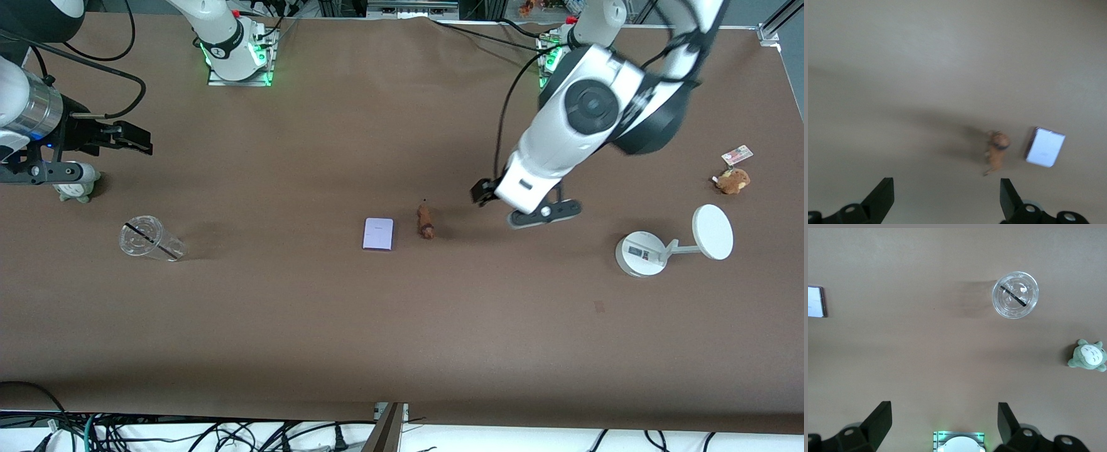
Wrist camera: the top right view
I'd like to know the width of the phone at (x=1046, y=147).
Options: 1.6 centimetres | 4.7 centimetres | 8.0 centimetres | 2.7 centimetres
8.0 centimetres

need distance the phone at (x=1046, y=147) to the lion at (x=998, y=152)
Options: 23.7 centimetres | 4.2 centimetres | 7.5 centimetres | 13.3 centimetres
13.3 centimetres

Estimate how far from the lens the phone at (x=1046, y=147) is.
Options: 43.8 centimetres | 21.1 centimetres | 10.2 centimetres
43.8 centimetres

